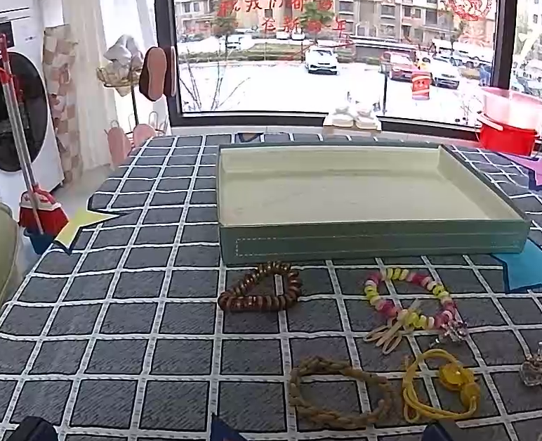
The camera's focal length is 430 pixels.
point 376,327 depth: 283 mm
point 202,235 depth: 390 mm
point 498,104 depth: 1831 mm
point 306,303 depth: 304 mm
point 8,77 depth: 1102 mm
point 441,151 depth: 533 mm
